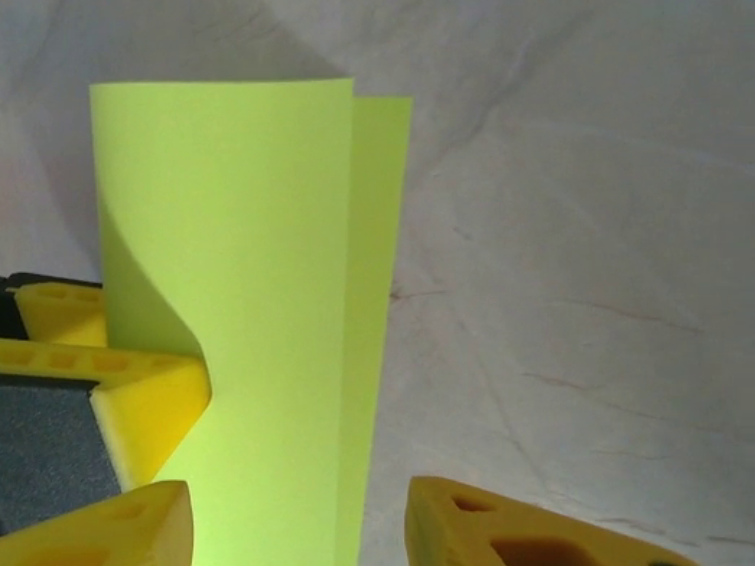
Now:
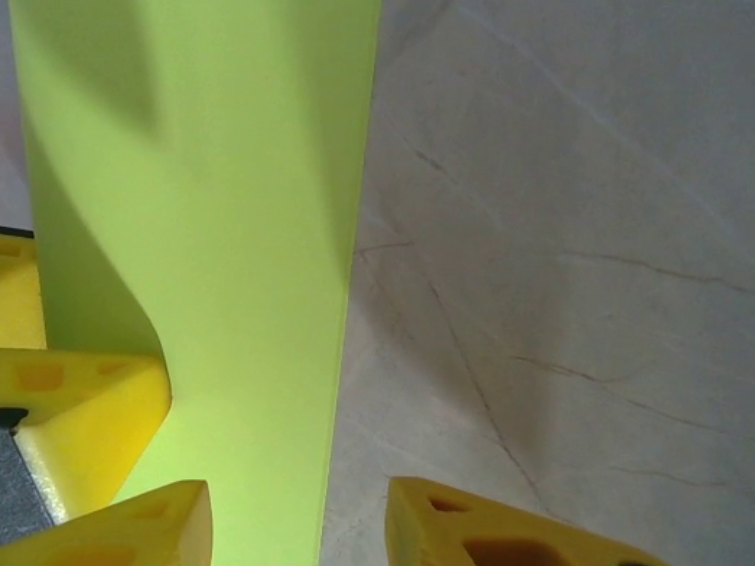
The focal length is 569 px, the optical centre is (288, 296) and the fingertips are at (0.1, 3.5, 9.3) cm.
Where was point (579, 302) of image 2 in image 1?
[568, 334]
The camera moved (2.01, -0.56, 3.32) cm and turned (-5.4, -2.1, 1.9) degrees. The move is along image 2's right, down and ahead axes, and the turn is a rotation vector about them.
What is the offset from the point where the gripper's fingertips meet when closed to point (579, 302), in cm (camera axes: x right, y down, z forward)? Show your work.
Match in image 1: (568, 334)
Lens distortion: small
With the camera's turn undone = (568, 334) rotated by (5.4, 2.1, -1.9) degrees = (594, 271)
Parallax in y = 271 - 302 = -31 px
Pixels from centre = 271 - 296 = -25 px
Depth = (focal length × move down - pixels from centre × move ahead) / parallax = (569 × (-0.56) - (-25) × 3.32) / (-31) = (-318.64 - (-83)) / (-31) = -235.64 / (-31) = 7.6 cm
Right of the camera = (x - centre x) × depth / focal length = (579 - 288) × 7.6 / 569 = 3.9 cm
Down from the camera = (y - centre y) × depth / focal length = (302 - 296) × 7.6 / 569 = 0.1 cm
From the fingertips = (right, down, depth) - fingertips = (3.9, 0.1, 7.6) - (0.1, 3.5, 9.3) = (3.8, -3.4, -1.7) cm
Is that point where the fingertips would close? no
